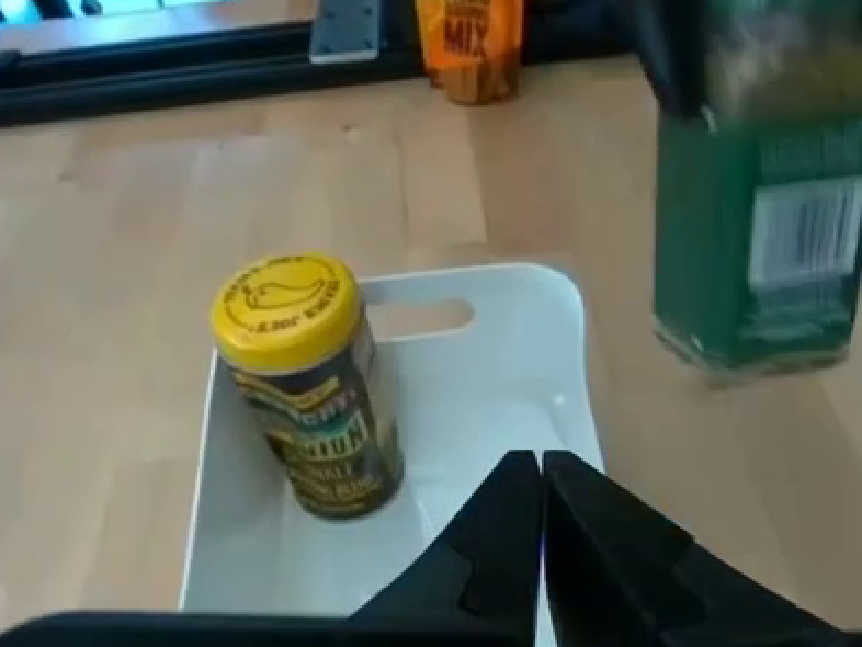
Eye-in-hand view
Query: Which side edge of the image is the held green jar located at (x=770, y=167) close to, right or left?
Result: Right.
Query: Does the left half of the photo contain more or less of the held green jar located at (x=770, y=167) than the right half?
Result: Less.
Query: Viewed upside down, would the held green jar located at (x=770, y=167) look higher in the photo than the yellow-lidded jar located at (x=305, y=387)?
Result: No.
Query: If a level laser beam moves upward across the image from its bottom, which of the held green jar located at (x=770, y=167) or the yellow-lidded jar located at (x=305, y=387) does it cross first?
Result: The yellow-lidded jar.
